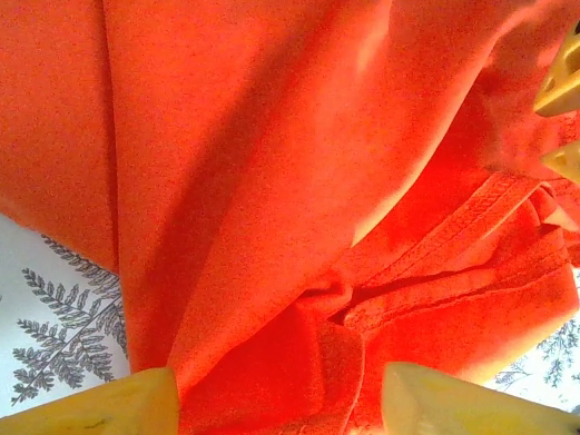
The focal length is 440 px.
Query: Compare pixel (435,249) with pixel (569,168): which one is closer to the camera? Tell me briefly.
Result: Pixel (569,168), by the look of it.
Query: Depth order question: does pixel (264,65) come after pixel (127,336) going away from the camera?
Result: yes
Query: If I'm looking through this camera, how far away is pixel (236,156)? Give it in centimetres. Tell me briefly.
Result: Approximately 19.6 cm.
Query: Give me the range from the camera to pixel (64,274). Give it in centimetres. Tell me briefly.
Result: 18.0 cm or so.
